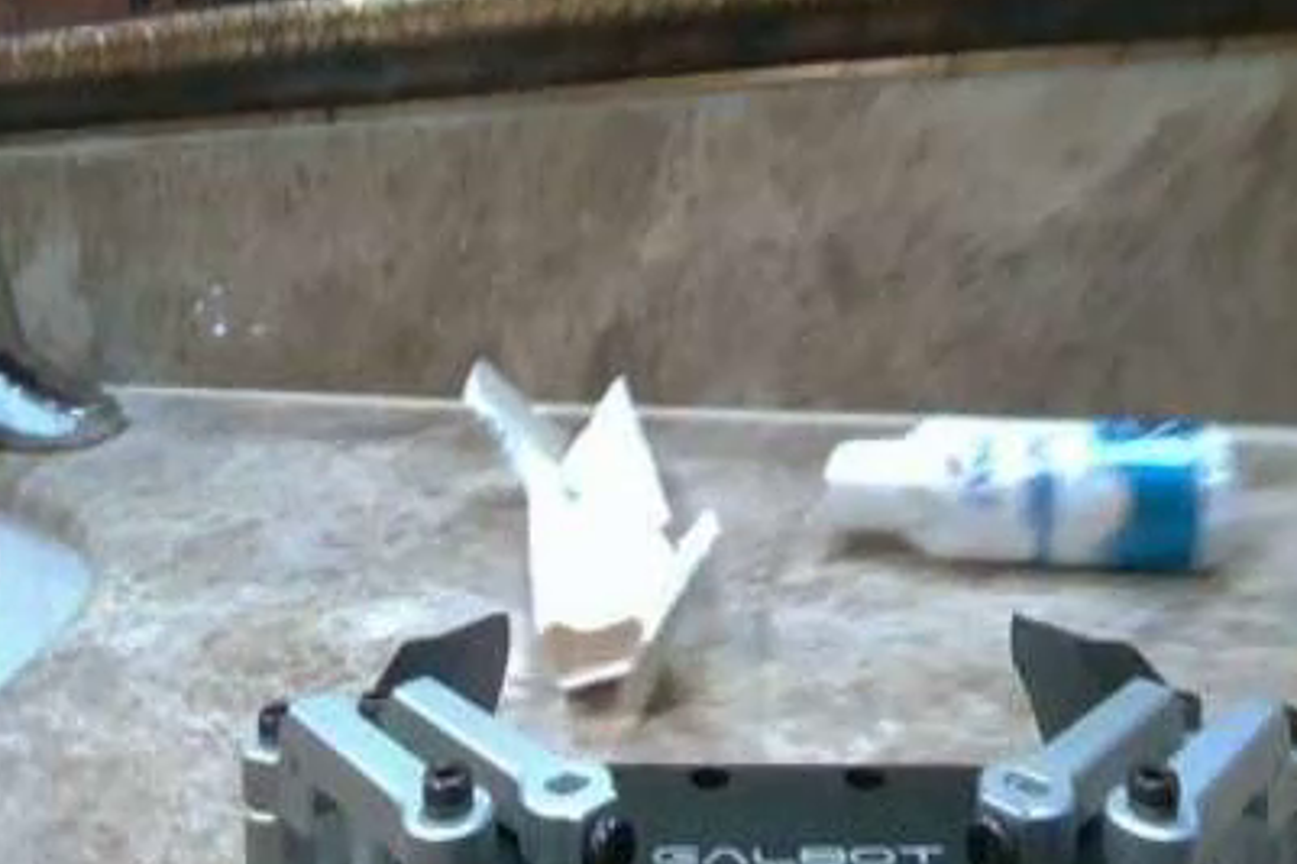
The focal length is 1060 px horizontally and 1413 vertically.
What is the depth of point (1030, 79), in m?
0.467
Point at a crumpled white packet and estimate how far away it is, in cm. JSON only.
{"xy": [596, 532], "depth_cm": 36.8}
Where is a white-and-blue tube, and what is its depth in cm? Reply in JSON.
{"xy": [1039, 487], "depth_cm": 37.1}
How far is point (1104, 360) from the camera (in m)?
0.475
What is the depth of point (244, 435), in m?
0.588
